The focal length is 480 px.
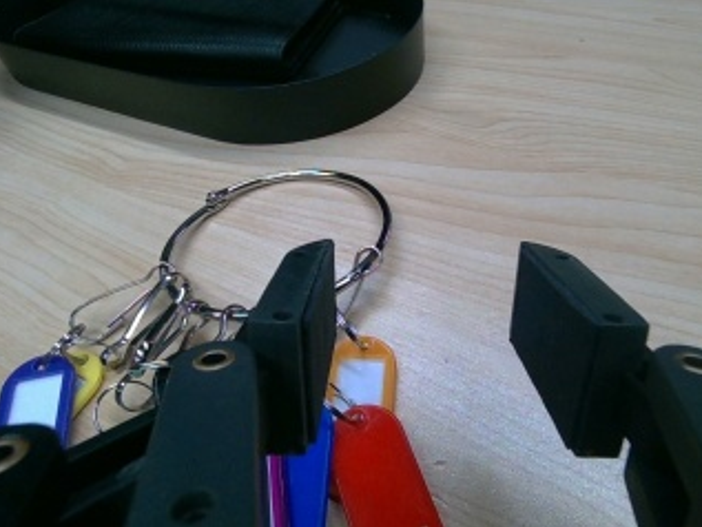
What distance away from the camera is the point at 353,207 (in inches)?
7.88

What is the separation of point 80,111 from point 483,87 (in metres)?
0.222

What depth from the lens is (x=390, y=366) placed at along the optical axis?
0.148 m

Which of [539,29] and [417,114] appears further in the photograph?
[539,29]

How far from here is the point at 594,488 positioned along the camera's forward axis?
120 millimetres

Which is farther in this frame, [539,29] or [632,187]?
[539,29]

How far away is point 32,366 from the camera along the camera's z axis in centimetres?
15.7

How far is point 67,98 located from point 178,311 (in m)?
0.198

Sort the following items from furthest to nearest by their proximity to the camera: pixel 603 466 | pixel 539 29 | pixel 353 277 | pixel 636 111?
pixel 539 29 → pixel 636 111 → pixel 353 277 → pixel 603 466

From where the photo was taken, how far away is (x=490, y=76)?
254 millimetres

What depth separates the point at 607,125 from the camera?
21.6cm

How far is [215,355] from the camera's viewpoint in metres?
0.075

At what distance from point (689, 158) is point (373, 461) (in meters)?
0.184

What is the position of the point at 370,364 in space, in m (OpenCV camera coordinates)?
(0.007, 0.031, 0.149)

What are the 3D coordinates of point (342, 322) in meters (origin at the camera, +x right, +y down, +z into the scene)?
(-0.003, 0.019, 0.160)

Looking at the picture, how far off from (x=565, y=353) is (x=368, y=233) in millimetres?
116

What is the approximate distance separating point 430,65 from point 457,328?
0.175 m

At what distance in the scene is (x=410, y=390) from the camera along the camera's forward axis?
0.475 ft

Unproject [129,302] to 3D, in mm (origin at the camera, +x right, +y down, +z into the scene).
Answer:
(-81, 14, 182)

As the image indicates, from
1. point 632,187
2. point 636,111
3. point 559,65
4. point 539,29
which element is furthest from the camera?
point 539,29

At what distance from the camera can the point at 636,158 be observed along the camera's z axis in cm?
19.9

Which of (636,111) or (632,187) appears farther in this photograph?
(636,111)

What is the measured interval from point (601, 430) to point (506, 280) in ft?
0.310
